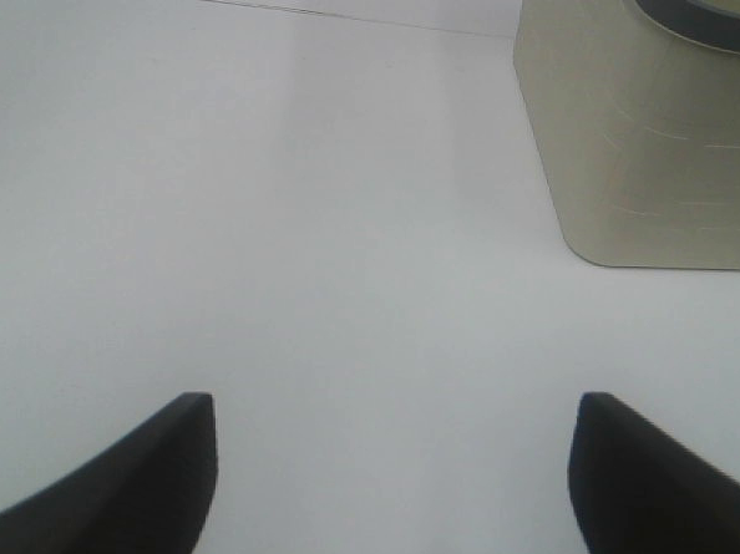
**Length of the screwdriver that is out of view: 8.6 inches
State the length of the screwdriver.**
8.6 inches

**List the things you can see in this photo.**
A pale grey surface, part of a beige object with a dark rim, and two dark gripper fingers.

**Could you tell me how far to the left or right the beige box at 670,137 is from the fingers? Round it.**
right: 16 centimeters

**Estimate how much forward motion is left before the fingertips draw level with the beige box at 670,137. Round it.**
26 centimeters

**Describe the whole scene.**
A mostly bare, pale grey surface fills the view. A beige object with a dark, curved rim is partly visible in the upper right corner. Two dark gripper fingers reach in from the bottom left and bottom right.

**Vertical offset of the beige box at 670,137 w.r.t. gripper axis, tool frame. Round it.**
up: 2 centimeters

